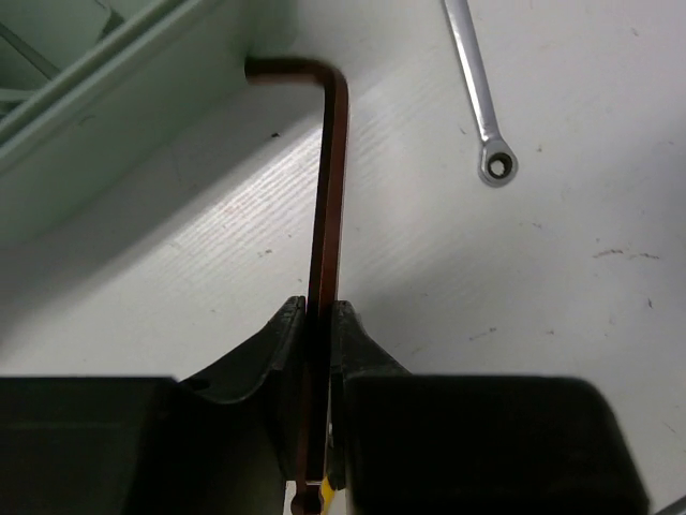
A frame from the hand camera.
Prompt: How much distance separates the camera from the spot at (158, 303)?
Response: 23.1 cm

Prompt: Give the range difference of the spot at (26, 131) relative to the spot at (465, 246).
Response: -10.9 cm

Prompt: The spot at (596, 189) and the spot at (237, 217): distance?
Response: 19.1 cm

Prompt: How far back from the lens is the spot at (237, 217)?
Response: 22.6 cm

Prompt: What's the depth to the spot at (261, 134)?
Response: 22.1 cm

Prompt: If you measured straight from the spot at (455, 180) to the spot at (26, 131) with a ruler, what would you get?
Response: 18.3 cm

